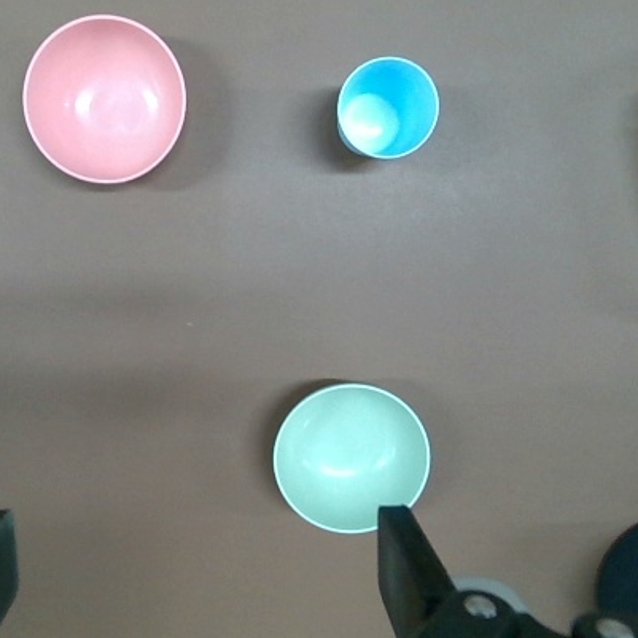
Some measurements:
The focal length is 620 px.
Should you shift left or right to be lined up with the green bowl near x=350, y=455? Answer: right
What's the remaining forward stroke to the green bowl? Answer: approx. 39.6 centimeters
